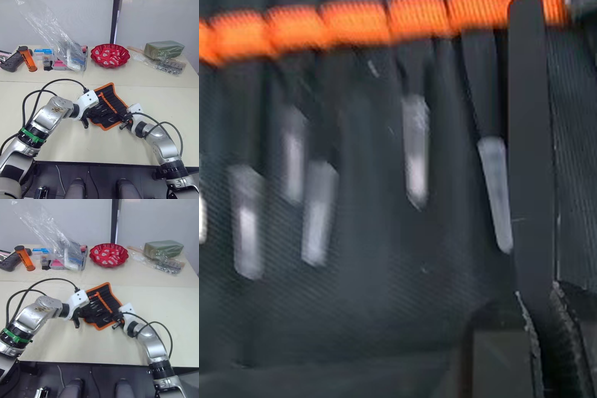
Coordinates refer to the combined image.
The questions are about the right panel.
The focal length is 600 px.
### Which is further into the scene, the slim black tweezer at (526, 140) or the surface at (249, 8)?
the surface at (249, 8)

### camera to the surface at (588, 105) distance pls
Measure in inches.
6.1 in

### Looking at this photo, what's the depth of the surface at (239, 330)? Measure in inches.
5.4 in

### What's the camera's distance to the surface at (379, 178)? Measure in inches.
5.9 in

### How far do you reckon the surface at (249, 8) is from the slim black tweezer at (526, 140)? Measure in inches.
3.4 in

### How far is the surface at (231, 37) from where the picture was taken? Measure in inches.
6.5 in

### Depth check: which is nearer the camera, the surface at (456, 8) or the surface at (321, 288)?
the surface at (321, 288)

### Not the pixel distance, the real one: how far is the surface at (379, 178) from the surface at (231, 37)? Measure in inches.
2.1 in

